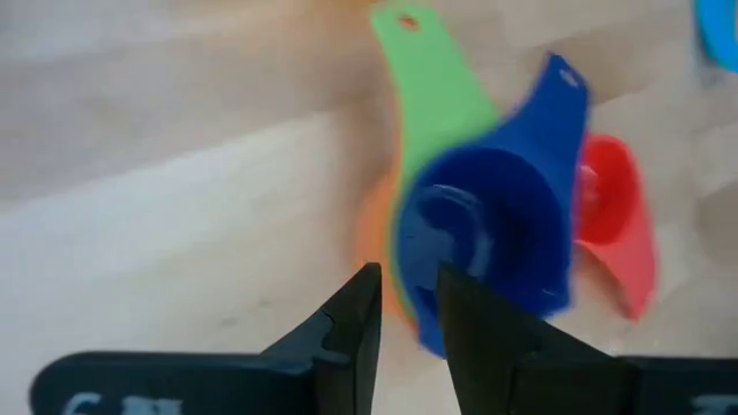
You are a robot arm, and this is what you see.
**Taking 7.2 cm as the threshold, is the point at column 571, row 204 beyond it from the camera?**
Yes.

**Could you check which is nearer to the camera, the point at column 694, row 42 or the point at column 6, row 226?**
point at column 6, row 226

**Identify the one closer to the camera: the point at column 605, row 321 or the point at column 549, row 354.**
point at column 549, row 354

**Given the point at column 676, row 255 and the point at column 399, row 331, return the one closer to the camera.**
point at column 399, row 331

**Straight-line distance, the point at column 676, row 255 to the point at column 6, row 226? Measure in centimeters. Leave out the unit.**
38.1

